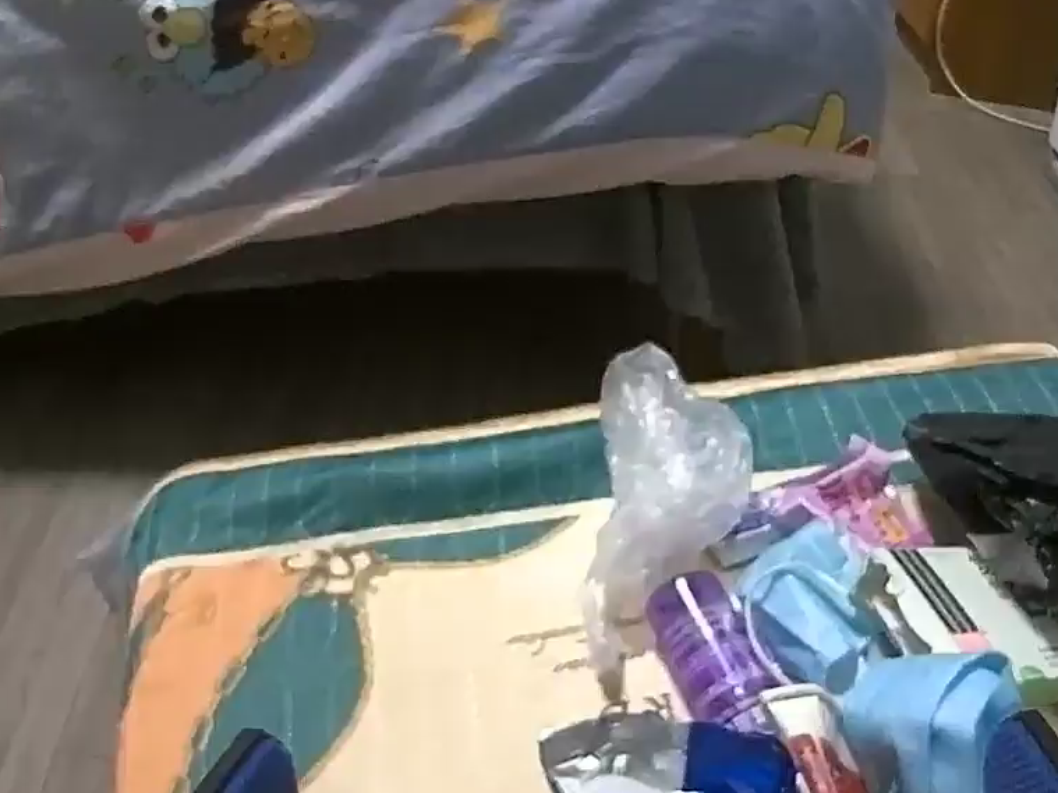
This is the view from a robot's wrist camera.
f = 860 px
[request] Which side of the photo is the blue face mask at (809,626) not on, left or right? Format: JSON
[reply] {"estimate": "left"}
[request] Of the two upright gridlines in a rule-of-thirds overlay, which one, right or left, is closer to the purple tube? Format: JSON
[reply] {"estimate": "right"}
